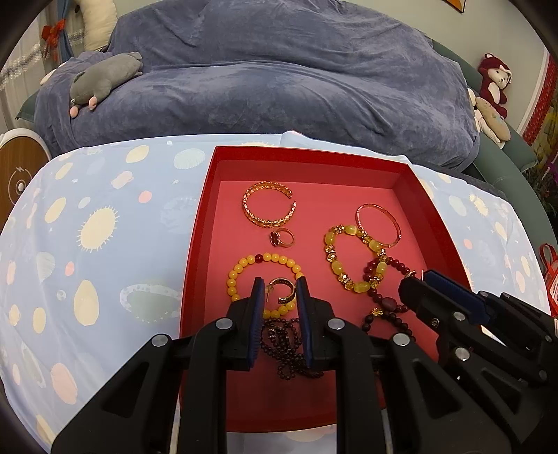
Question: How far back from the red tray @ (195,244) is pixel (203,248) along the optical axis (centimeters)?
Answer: 2.3 cm

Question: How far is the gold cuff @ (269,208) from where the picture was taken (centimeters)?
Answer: 22.9 cm

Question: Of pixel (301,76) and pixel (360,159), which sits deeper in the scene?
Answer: pixel (301,76)

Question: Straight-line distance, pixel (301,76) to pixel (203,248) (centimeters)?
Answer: 79.7 cm

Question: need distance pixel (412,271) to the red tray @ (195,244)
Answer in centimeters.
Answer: 21.3 cm

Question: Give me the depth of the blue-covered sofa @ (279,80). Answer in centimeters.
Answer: 64.0 cm

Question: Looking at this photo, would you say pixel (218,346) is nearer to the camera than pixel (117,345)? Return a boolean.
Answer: true

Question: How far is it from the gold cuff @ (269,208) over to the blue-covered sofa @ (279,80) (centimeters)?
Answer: 64.8 cm

